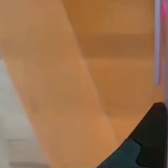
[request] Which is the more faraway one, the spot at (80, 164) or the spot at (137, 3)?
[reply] spot at (80, 164)
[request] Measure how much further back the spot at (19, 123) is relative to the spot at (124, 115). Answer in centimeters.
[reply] 3.6
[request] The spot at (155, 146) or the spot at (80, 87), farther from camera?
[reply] spot at (80, 87)
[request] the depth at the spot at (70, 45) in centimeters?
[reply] 20.2
